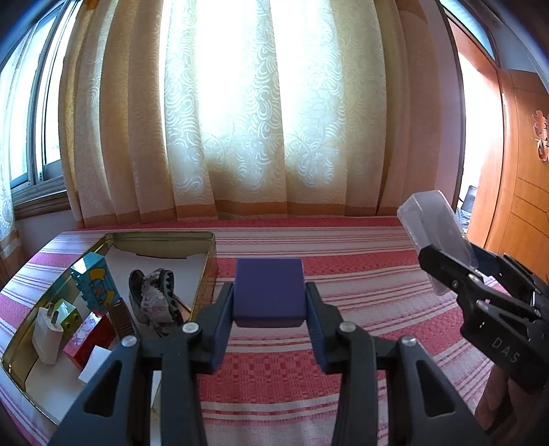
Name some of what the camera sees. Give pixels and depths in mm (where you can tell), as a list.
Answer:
- patterned blue carton (94, 281): 164 mm
- white charger (48, 335)
- purple box (269, 292): 106 mm
- red-and-white striped woven cover (308, 380): 144 mm
- gold metal tin (206, 274)

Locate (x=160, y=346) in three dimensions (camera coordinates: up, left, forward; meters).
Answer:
(-0.044, 0.043, 0.067)

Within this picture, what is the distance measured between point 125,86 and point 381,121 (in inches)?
22.88

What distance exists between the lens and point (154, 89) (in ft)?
0.964

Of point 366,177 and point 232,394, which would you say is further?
point 366,177

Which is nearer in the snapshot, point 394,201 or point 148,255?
point 148,255

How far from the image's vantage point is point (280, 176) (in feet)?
1.426

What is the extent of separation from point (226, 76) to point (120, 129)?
0.816 feet

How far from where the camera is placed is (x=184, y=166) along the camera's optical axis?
382 mm

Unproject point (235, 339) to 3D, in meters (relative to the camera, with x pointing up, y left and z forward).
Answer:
(-0.102, 0.032, 0.184)

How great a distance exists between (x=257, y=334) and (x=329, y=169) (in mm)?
379

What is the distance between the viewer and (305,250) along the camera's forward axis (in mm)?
349

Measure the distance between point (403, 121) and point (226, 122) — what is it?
0.429 meters

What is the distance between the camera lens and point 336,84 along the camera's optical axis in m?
0.341

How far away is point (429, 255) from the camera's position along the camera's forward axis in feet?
0.361

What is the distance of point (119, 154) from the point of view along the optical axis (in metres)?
0.344

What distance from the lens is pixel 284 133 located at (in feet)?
1.371

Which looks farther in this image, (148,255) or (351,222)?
(351,222)
